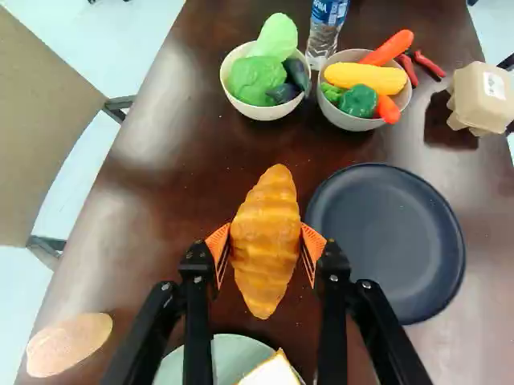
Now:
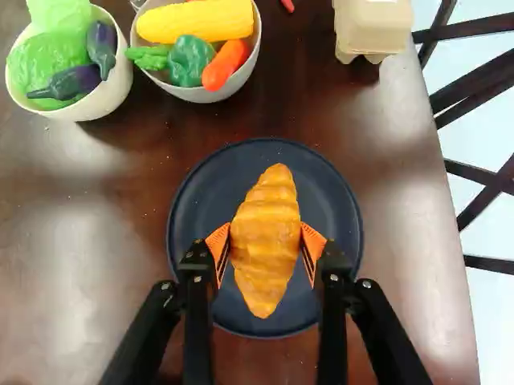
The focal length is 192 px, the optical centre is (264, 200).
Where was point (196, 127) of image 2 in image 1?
[335, 145]
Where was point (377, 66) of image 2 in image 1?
[478, 138]
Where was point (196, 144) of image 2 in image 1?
[333, 157]
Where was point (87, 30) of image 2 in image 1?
[288, 63]
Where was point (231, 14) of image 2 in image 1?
[392, 79]
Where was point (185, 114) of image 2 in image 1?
[327, 134]
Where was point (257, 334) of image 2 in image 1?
hidden
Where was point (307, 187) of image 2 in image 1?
[419, 210]
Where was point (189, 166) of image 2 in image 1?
[325, 171]
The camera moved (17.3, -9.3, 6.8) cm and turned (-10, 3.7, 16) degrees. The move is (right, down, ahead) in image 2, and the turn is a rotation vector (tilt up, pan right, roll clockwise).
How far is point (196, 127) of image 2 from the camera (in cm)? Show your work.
Match in image 1: (335, 145)
Lens distortion: small
Corrected for the turn = (335, 145) rotated by (10, -3.7, -16) degrees = (303, 91)
Parallax in x = 303 - 196 = 107 px
Pixels from centre = 303 - 264 = 39 px
Depth = (focal length × move right - pixels from centre × move ahead) / parallax = (192 × 17.3 - 39 × 6.8) / 107 = (3321.6 - 265.2) / 107 = 3056.4 / 107 = 28.6 cm
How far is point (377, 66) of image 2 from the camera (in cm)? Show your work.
Match in image 1: (478, 138)
Lens distortion: too large to triangulate
Depth ≈ 29.5 cm
